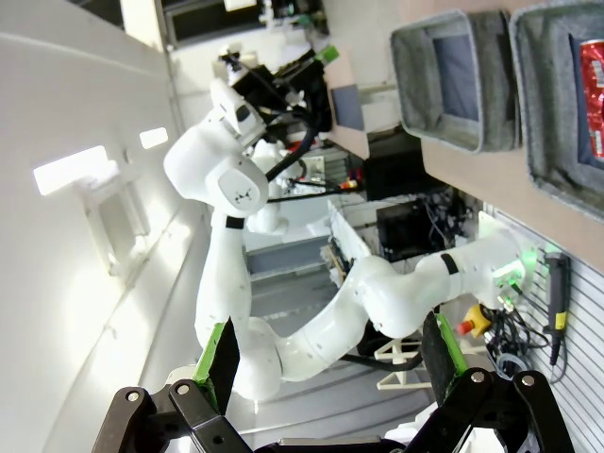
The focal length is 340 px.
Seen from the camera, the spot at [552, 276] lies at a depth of 55 cm.
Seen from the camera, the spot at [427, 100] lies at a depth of 66 cm.
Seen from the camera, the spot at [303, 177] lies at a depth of 199 cm.
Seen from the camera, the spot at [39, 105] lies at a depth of 171 cm.
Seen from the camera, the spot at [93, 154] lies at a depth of 240 cm.
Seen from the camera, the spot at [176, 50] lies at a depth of 519 cm.
